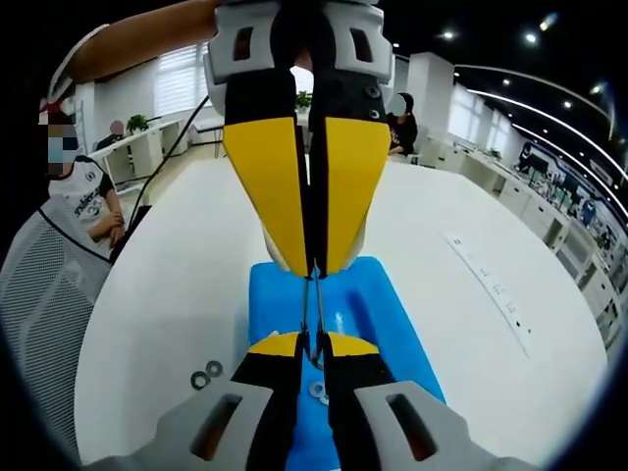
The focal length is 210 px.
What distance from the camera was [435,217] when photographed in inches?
15.84

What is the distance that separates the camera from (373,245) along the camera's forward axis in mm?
301

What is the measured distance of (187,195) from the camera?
14.88 inches

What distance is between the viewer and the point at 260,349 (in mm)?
80

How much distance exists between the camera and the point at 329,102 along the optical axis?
52mm

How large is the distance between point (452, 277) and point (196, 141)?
187.29 inches

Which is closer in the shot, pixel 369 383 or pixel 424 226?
pixel 369 383

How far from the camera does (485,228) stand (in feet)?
1.32

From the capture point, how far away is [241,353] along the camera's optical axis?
0.516 feet

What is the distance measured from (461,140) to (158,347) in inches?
219.14

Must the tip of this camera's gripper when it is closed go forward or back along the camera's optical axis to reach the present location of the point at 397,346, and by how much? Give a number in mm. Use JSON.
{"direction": "forward", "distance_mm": 19}

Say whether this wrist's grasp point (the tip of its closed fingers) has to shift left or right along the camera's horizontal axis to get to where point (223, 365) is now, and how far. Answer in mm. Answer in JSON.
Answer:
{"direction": "left", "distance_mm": 86}

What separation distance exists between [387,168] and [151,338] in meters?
0.73

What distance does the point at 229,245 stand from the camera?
0.886 feet

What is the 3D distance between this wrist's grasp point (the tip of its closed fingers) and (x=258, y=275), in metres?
0.08

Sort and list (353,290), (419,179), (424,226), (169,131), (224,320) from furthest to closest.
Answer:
(169,131), (419,179), (424,226), (353,290), (224,320)

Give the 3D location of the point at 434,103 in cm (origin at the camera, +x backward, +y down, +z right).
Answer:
(-293.2, -265.8, 230.6)

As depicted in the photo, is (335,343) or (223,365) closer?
(335,343)

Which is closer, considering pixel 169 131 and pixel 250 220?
pixel 250 220

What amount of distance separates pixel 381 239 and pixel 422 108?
13.494ft

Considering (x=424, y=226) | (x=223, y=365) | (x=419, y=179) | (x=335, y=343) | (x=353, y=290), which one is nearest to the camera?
(x=335, y=343)

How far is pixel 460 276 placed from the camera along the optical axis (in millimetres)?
261

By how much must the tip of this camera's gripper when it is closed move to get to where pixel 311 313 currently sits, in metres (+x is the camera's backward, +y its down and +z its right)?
(-0.074, 0.013, -0.009)

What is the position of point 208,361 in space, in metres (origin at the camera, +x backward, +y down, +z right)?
(-0.144, 0.110, -0.096)

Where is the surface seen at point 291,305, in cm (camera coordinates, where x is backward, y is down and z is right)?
(-20.2, 6.7, -2.5)

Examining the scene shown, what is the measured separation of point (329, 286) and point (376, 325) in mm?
62

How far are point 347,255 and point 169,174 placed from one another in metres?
3.38
